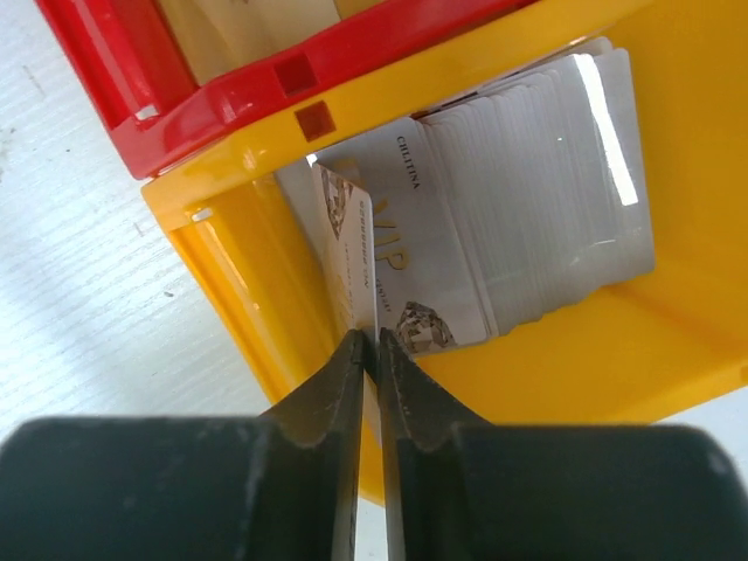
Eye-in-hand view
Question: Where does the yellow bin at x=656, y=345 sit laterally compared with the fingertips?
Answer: 0.10 meters right

